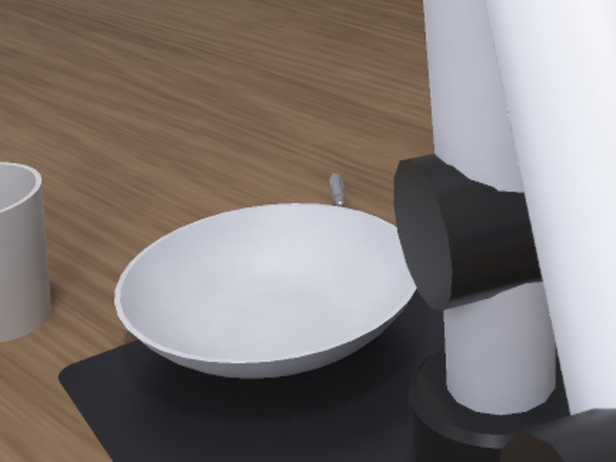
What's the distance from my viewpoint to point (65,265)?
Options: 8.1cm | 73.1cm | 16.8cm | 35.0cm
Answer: 73.1cm
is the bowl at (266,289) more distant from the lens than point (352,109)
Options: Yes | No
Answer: No
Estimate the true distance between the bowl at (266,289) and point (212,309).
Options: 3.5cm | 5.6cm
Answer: 3.5cm
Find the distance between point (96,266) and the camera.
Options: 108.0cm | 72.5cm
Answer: 72.5cm
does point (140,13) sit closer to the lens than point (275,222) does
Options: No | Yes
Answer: No
